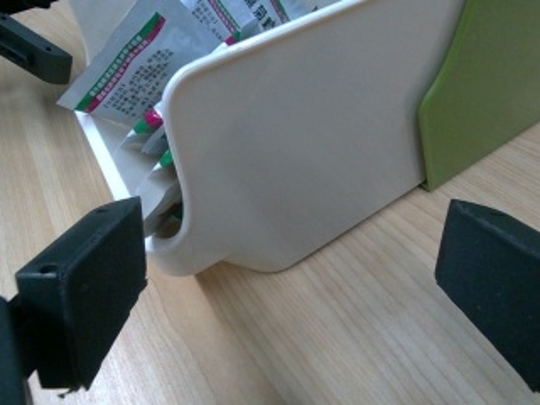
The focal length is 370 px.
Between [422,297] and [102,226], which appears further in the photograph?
[422,297]

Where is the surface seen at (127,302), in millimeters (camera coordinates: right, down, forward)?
(-32, 23, 81)

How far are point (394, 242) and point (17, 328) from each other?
15.8 centimetres

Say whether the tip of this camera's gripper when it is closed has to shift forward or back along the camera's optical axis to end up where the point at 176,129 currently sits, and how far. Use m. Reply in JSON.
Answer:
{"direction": "back", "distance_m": 0.025}

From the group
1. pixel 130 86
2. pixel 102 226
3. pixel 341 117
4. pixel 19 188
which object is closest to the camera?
pixel 102 226

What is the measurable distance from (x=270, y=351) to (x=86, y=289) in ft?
0.334

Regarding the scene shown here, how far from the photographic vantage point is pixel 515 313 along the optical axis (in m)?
0.073

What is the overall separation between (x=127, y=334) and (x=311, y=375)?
0.265 feet

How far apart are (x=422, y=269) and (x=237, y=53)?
132mm

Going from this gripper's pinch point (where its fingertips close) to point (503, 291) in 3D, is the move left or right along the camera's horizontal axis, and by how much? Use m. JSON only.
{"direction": "right", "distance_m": 0.044}

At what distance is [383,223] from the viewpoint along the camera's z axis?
18.8 cm

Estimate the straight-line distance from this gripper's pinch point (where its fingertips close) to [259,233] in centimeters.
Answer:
2.8

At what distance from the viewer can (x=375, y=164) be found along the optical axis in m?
0.155

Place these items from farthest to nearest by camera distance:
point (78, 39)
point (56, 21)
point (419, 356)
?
1. point (56, 21)
2. point (78, 39)
3. point (419, 356)

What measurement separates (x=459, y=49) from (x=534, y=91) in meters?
0.094

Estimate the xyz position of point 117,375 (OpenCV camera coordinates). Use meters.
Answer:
(-0.063, 0.071, 0.147)

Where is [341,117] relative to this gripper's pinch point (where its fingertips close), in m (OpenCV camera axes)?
(0.020, -0.035, 0.010)

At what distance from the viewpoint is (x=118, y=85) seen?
0.554ft

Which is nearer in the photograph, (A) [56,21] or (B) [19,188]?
(B) [19,188]

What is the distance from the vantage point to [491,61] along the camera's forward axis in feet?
0.481

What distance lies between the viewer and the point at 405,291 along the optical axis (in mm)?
163

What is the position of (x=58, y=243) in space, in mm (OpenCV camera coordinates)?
(-40, 8, 68)

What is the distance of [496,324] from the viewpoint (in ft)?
0.257

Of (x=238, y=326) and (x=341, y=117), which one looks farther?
(x=238, y=326)

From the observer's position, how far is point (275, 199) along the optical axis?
132 millimetres

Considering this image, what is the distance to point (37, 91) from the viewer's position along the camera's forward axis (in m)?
0.308

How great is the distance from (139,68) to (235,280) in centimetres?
11.0
